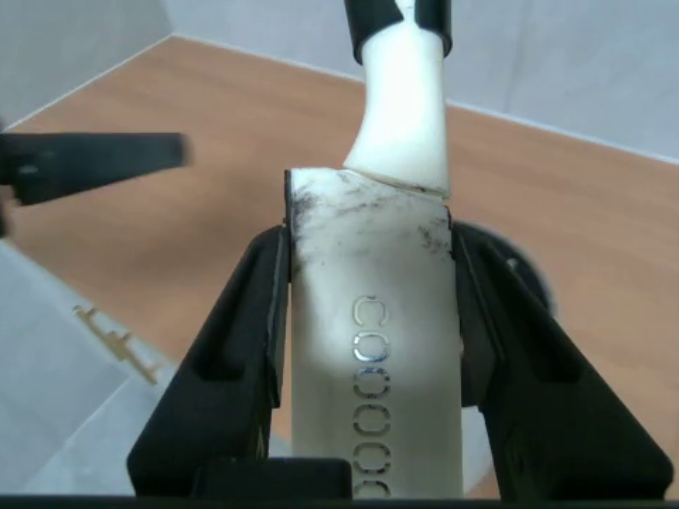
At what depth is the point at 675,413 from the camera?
43.5cm

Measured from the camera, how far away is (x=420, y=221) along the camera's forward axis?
5.54 inches

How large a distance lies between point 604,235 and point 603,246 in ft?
0.070

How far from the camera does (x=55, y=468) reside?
1.200 metres

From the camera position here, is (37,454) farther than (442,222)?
Yes

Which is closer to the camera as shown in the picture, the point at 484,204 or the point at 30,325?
the point at 484,204

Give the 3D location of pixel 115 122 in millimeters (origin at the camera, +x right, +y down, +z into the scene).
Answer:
(-458, -270, 928)

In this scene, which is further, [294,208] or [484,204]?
[484,204]

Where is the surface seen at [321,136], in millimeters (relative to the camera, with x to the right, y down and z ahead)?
(-31, -207, 803)

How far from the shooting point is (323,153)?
780 mm

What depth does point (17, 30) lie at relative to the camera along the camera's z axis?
819 millimetres

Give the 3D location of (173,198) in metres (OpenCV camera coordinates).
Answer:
(-0.269, -0.091, 0.740)

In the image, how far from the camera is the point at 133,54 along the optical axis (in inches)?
39.34

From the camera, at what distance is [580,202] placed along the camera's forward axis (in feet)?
2.092

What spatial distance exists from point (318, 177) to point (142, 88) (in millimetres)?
989

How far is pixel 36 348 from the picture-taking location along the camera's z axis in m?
1.055

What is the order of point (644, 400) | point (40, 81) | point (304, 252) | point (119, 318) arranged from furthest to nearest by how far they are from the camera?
point (40, 81), point (119, 318), point (644, 400), point (304, 252)

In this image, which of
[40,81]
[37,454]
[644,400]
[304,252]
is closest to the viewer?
[304,252]

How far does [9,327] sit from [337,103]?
2.798 feet

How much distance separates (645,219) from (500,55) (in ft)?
1.013

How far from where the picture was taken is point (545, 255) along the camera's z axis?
0.579 m

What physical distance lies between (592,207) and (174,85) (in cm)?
84.0

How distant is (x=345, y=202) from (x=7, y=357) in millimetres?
1165
